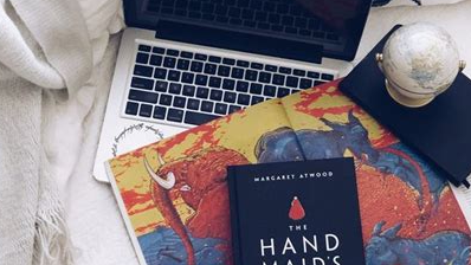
Query: How far is the surface at <36, 52> away from the colorful illustration page at <288, 131>? Roughly is fine.
Result: Roughly 0.3 meters.
Query: Measure how far the surface at <398, 227> and the surface at <378, 34> are from each other. Roughly is fine.
Result: It comes to 0.3 meters.
Query: How far are the surface at <15, 244> and the laptop keyboard at <206, 84> from each other? Roughly is fine.
Result: Approximately 0.3 meters.
Query: Estimate depth: the colorful illustration page at <288, 131>. Roughly is fine.
Result: Looks like 1.4 meters.
